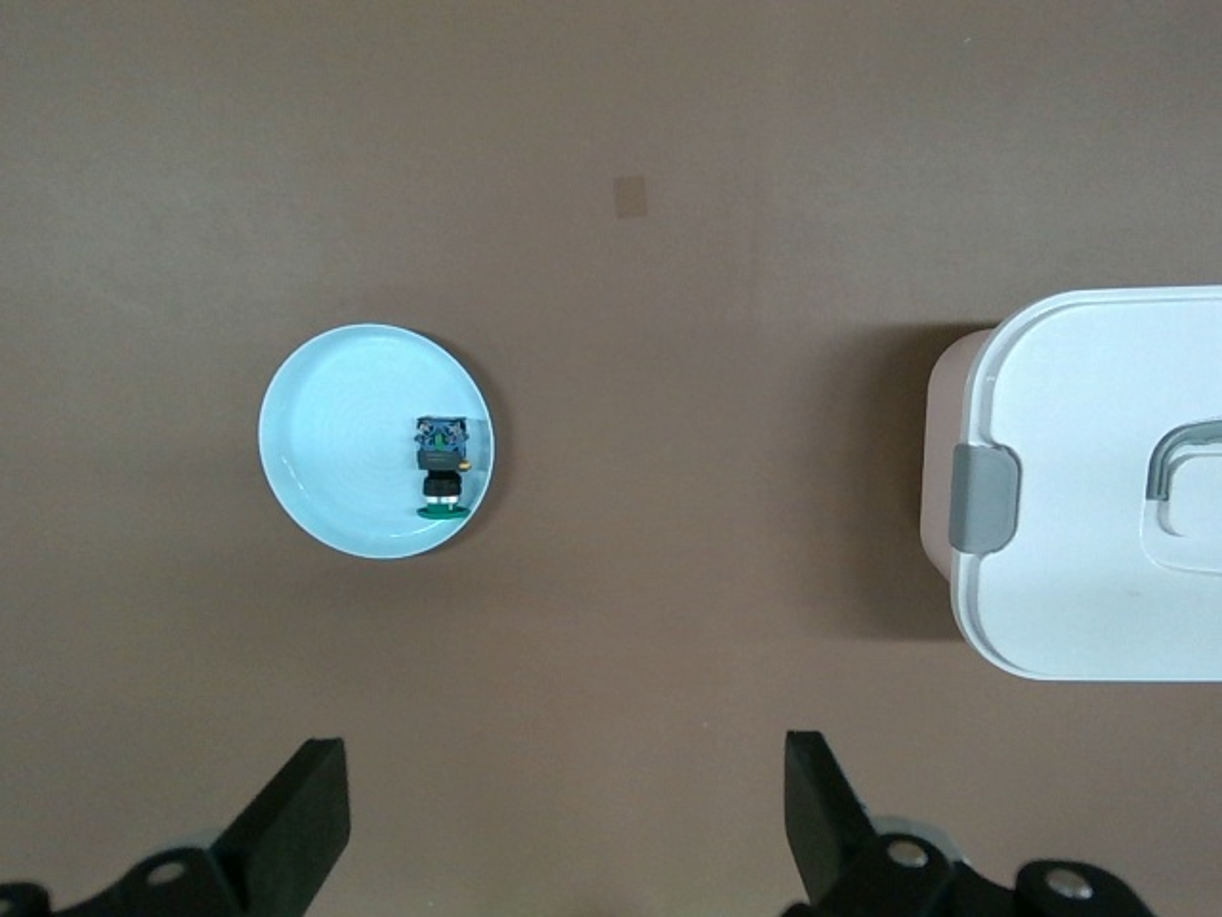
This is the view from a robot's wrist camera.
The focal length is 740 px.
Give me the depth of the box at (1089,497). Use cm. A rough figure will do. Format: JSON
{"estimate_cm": 43}
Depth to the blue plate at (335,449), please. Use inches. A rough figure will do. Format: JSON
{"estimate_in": 23}
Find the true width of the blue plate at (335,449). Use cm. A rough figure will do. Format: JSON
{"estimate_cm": 19}
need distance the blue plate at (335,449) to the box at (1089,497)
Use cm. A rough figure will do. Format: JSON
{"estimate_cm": 53}
